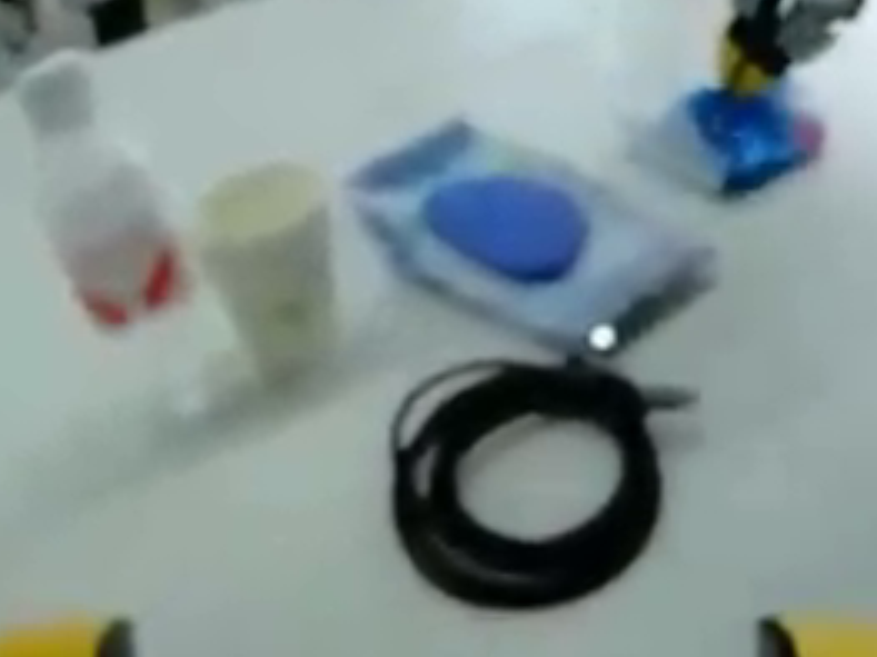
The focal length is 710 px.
If the wipes pack at pixel [521, 235] got shoved away from the paper cup at pixel [275, 268], would it move to the right from the camera's view?
=> Yes
Knock the wipes pack at pixel [521, 235] into the paper cup at pixel [275, 268]: which way does the paper cup at pixel [275, 268] go on camera, right or left?
=> Left
